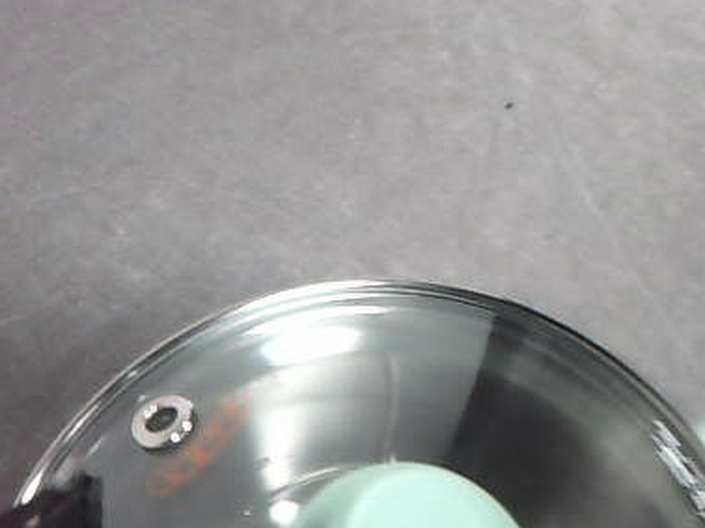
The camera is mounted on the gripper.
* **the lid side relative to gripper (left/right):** Left.
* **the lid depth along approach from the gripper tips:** 77 millimetres.
